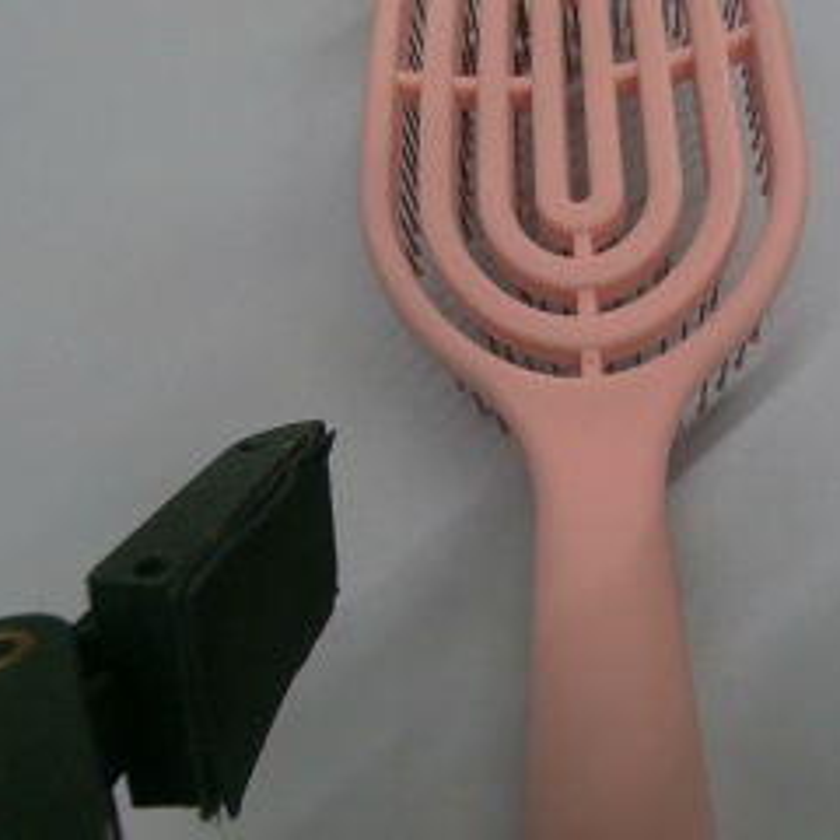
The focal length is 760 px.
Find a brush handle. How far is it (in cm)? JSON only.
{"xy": [617, 778], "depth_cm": 9.5}
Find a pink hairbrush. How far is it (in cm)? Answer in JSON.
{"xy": [579, 281], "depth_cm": 12.0}
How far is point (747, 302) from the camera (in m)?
0.118
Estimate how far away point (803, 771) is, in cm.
11.9
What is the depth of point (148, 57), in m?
0.179
